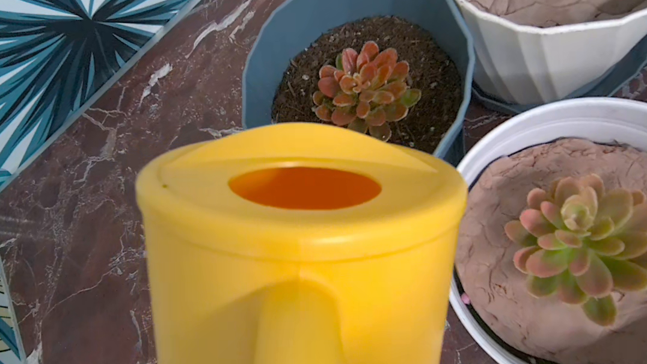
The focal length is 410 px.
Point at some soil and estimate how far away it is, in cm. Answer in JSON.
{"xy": [433, 73], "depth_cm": 25.1}
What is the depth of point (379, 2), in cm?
26.2
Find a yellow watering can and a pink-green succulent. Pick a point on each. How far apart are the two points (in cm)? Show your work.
Yellow watering can: at (301, 221), depth ≈ 8.3 cm
Pink-green succulent: at (365, 96), depth ≈ 24.3 cm
Gap across the image ≈ 7.4 cm
Depth gap = 24.3 - 8.3 = 16.0 cm
Straight-line distance = sqrt(gap across the image^2 + depth gap^2) = sqrt(7.4^2 + 16.0^2) = 17.6 cm
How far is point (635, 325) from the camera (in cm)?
19.2
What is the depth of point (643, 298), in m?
0.19
